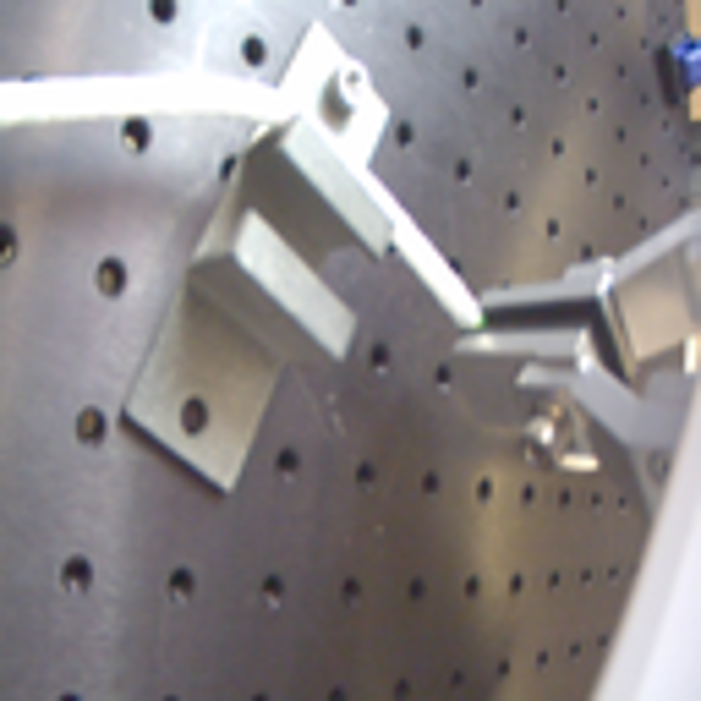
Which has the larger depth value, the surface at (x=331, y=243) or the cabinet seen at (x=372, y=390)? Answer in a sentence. I can't see the cabinet here.
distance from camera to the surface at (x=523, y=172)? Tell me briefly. 20.1 cm or so.
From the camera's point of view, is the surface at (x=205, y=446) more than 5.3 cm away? Yes.
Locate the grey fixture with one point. (x=276, y=276)
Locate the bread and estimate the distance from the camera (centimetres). I don't see any bread in this image.
